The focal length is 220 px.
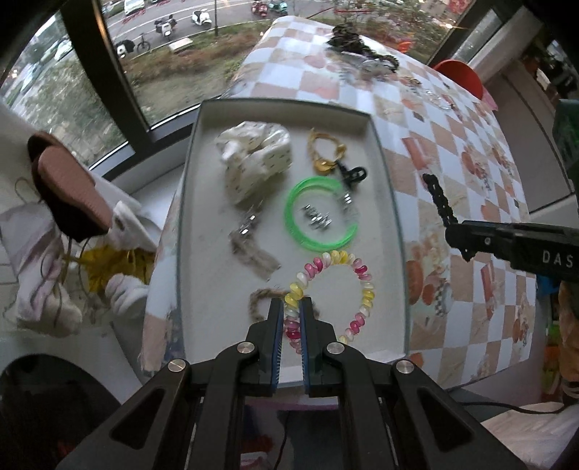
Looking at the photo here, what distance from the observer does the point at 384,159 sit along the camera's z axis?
22.8 centimetres

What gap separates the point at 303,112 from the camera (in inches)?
9.26

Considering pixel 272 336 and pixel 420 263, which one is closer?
pixel 272 336

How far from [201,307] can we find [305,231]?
0.125m

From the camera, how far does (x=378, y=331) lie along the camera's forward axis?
21.7 centimetres

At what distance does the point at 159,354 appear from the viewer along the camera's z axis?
18.0 cm

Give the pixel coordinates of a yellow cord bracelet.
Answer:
(326, 151)

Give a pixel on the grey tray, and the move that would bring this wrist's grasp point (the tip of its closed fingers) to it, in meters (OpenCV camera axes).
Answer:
(286,104), offset (-0.007, -0.201, 0.092)

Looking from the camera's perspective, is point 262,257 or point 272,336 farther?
point 262,257

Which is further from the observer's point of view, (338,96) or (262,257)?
(338,96)

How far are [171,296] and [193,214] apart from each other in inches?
3.33

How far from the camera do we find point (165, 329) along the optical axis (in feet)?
0.611

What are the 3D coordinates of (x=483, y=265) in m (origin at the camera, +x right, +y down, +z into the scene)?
(0.318, 0.030, 0.268)

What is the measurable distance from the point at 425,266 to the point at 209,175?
0.278 meters

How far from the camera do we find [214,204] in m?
0.213

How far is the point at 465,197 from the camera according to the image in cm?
29.0

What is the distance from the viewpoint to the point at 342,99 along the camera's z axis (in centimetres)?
28.4

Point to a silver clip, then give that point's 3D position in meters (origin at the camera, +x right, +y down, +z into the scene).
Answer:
(250, 246), at (-0.039, -0.001, 0.209)

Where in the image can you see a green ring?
(311, 217)

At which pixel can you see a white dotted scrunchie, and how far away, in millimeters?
(254,158), 176 millimeters

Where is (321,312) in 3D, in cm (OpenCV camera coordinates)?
(2.9, 6.3, 20.9)

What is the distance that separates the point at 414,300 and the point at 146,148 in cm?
86.0
